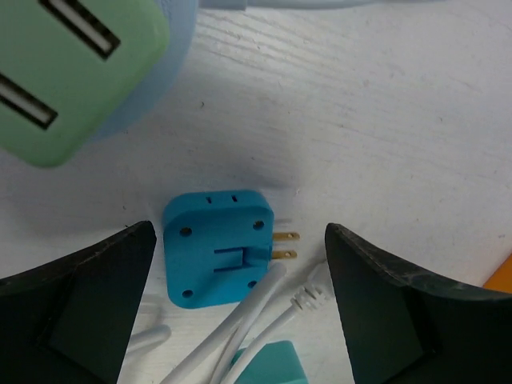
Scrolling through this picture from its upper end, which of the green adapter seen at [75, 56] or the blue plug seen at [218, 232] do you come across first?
The green adapter.
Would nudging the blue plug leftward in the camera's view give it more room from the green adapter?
No.
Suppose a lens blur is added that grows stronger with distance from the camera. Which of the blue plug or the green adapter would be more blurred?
The blue plug.
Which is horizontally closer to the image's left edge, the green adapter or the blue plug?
The green adapter.
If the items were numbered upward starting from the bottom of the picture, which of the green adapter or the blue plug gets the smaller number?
The blue plug.
